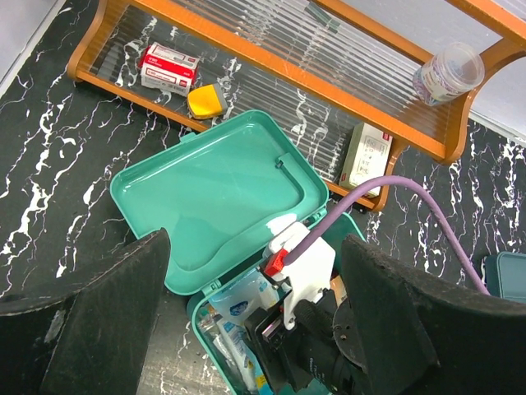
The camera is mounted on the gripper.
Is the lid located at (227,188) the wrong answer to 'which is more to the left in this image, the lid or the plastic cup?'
no
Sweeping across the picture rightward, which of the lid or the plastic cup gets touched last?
the plastic cup
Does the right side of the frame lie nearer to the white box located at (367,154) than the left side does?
yes
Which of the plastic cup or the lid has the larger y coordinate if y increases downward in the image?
the lid
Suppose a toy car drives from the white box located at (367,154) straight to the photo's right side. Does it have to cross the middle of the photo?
no
